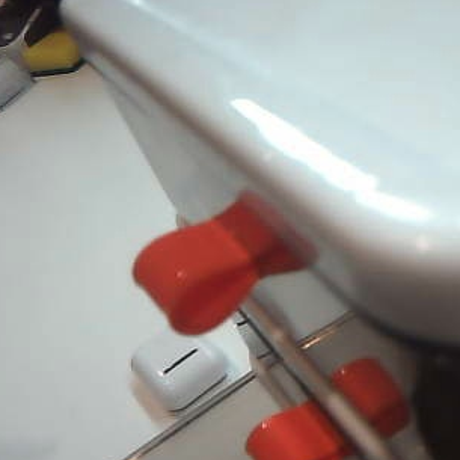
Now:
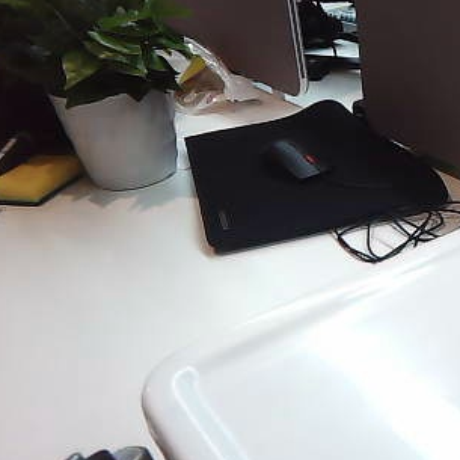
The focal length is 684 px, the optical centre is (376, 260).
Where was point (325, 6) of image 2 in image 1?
out of view
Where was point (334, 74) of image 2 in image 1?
out of view
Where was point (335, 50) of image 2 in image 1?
out of view
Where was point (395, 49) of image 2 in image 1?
out of view
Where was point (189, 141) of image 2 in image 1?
out of view
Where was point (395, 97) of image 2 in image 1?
out of view
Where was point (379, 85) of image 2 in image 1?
out of view
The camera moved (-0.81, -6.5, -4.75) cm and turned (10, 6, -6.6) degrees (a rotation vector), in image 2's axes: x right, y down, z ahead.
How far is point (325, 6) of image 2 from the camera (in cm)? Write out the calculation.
Match in image 1: out of view, so can't triangulate
Depth by eye ≈ 152.6 cm
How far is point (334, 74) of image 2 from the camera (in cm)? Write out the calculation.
Match in image 1: out of view, so can't triangulate
Depth by eye ≈ 136.5 cm
